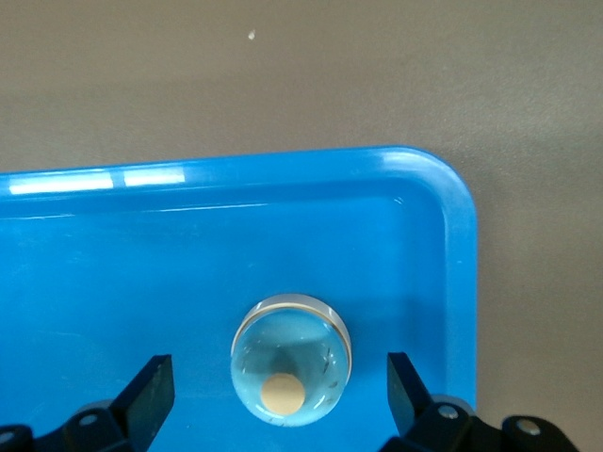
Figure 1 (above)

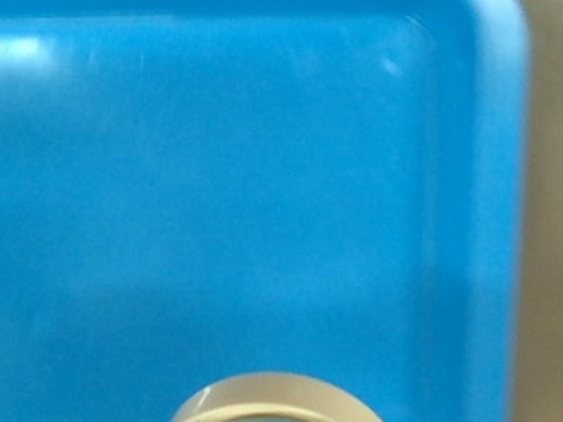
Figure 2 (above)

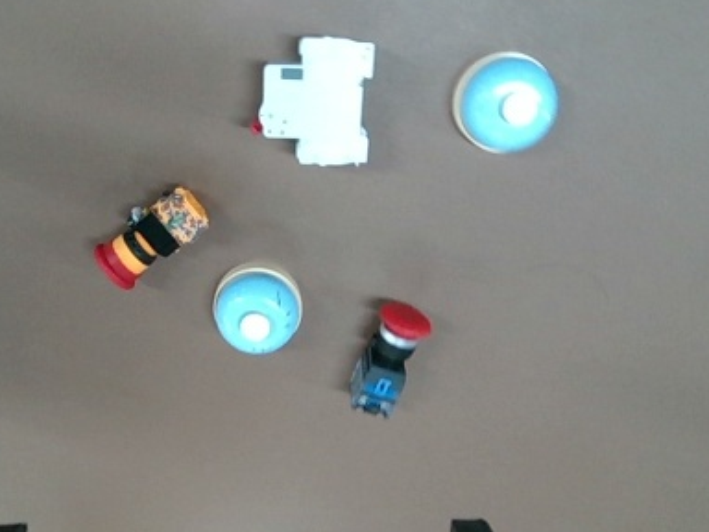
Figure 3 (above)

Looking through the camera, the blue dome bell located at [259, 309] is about 48.0 cm away.
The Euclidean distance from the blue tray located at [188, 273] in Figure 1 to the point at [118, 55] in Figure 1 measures 12.3 cm.
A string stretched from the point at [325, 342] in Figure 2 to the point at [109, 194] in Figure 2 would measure 9.5 cm.
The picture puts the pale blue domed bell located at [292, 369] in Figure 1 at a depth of 16.6 cm.
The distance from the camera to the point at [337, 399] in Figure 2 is 14.7 cm.
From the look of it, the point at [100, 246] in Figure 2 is 25.2 cm from the camera.
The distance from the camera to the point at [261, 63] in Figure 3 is 46.4 cm.
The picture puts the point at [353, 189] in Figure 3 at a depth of 49.7 cm.
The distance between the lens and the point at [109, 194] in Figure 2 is 24.8 cm.
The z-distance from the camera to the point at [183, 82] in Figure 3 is 46.3 cm.
